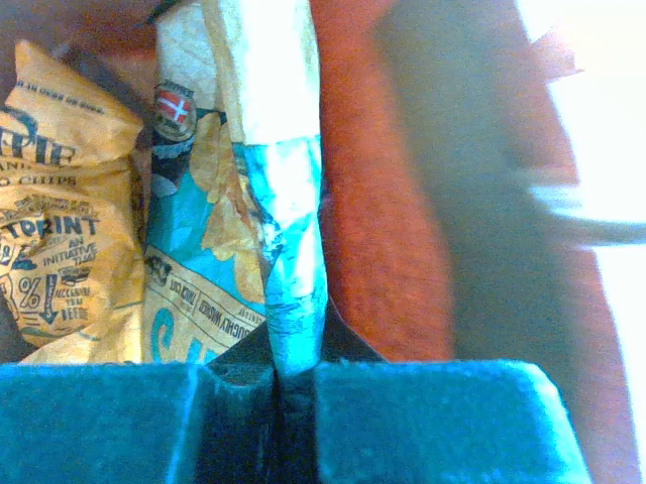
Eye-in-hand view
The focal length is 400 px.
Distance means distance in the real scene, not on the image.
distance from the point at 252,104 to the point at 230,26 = 12 millimeters
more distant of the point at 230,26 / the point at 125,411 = the point at 230,26
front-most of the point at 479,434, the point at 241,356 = the point at 479,434
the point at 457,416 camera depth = 32 millimeters
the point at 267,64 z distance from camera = 63 millimeters
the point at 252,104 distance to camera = 64 millimeters
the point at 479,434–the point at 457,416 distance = 2 millimeters
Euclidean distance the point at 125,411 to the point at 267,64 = 53 millimeters
